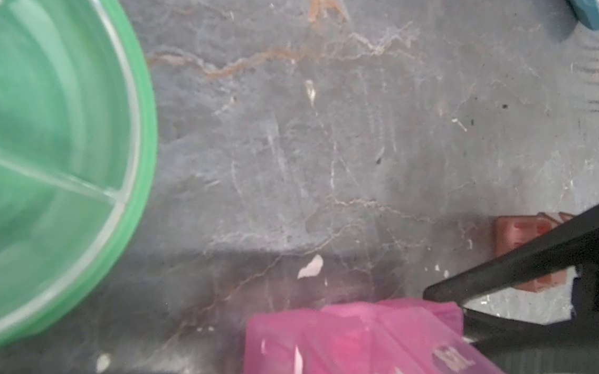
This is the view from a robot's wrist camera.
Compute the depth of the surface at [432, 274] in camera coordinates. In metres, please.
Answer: approx. 0.166m
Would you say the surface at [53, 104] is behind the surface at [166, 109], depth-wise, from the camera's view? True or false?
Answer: false
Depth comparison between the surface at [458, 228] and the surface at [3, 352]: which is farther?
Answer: the surface at [458, 228]
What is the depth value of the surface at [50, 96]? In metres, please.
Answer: approx. 0.063m
